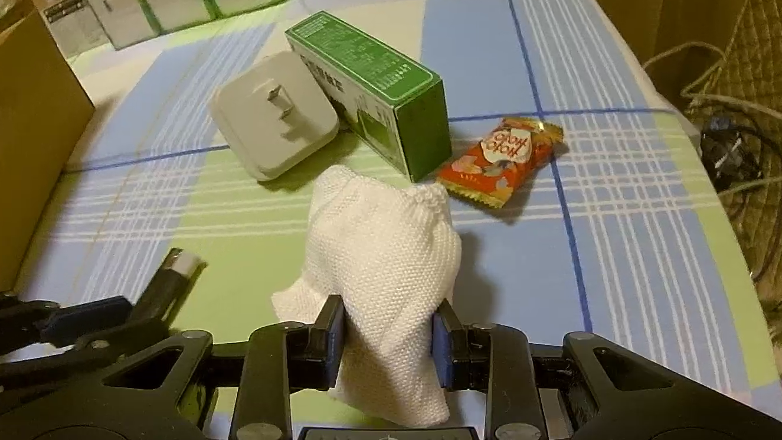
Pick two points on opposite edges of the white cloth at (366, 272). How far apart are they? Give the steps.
Real span: about 7.6 cm
Edges: (356, 408), (373, 178)
Span in the image = sqrt((373 - 356)^2 + (408 - 178)^2) = 231 px
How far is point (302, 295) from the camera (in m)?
0.161
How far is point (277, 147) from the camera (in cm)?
24.2
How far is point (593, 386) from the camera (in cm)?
6.6
